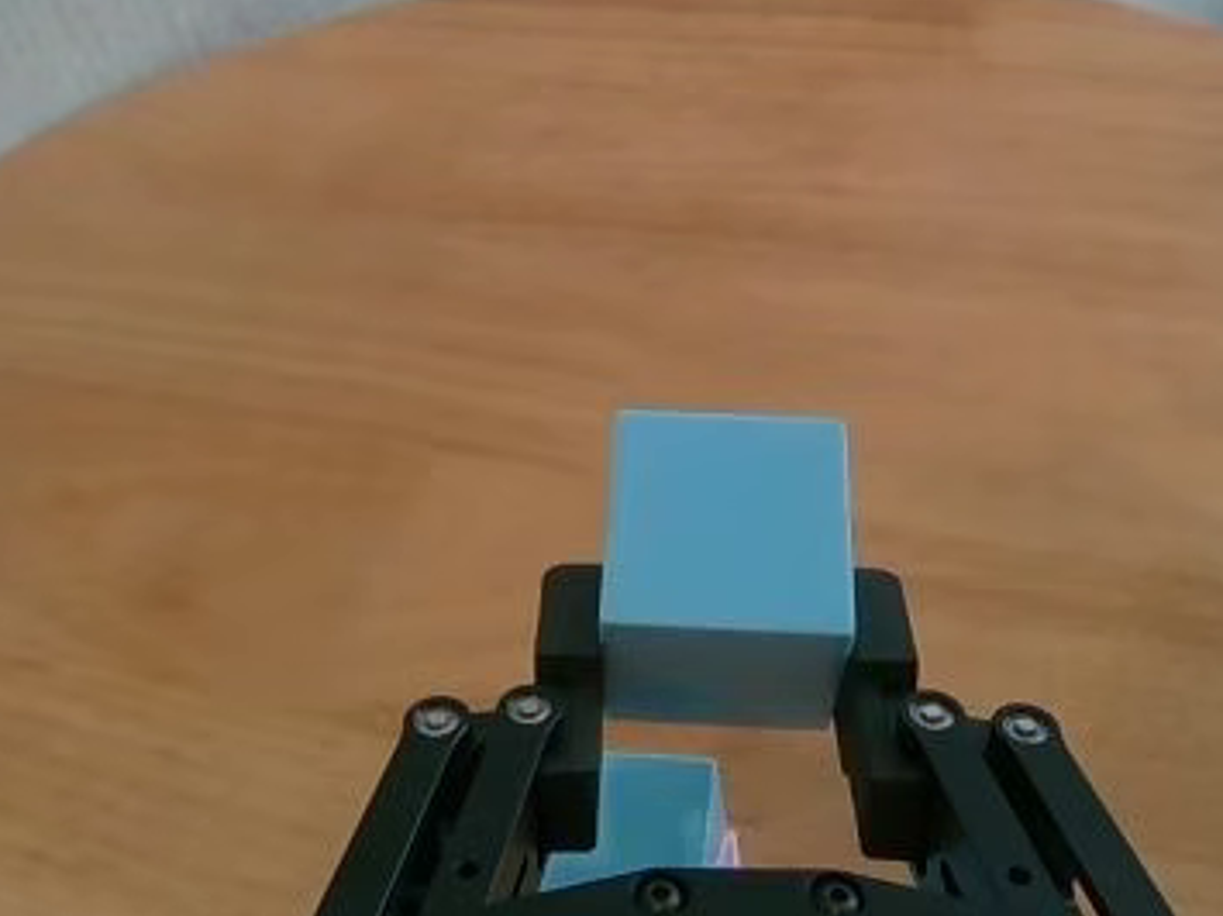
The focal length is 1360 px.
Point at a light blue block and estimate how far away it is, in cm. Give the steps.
Position in the image: (725, 600)
Opposite edges: (722, 720), (735, 417)
Size in pixels = sqrt((735 - 722)**2 + (720 - 417)**2) = 303 px
True size ~ 3.8 cm
Distance from the camera = focal length * true size / size in pixels = 1360 * 3.8 / 303 = 17.1 cm
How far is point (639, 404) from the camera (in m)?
0.345
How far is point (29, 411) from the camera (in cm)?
37.6
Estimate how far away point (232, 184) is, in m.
0.436
